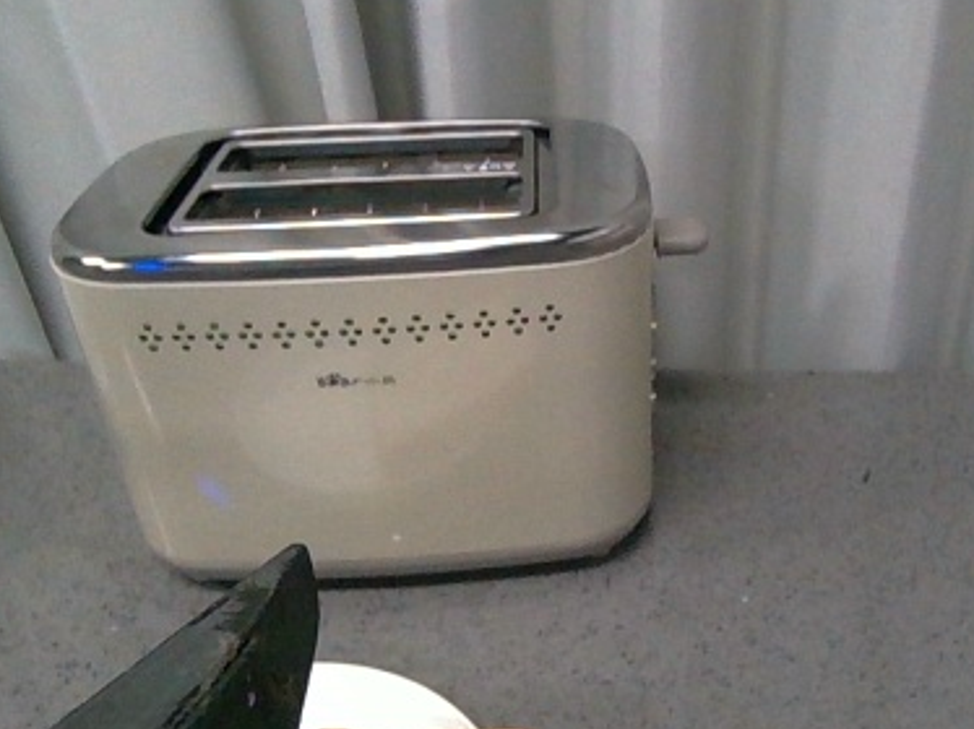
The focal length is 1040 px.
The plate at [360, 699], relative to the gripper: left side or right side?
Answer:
left
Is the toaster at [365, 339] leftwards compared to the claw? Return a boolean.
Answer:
True
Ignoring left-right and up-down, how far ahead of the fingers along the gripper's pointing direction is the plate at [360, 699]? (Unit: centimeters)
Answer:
22.1
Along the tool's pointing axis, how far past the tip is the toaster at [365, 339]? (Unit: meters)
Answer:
0.290
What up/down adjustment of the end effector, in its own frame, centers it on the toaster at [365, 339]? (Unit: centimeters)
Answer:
down: 14.2
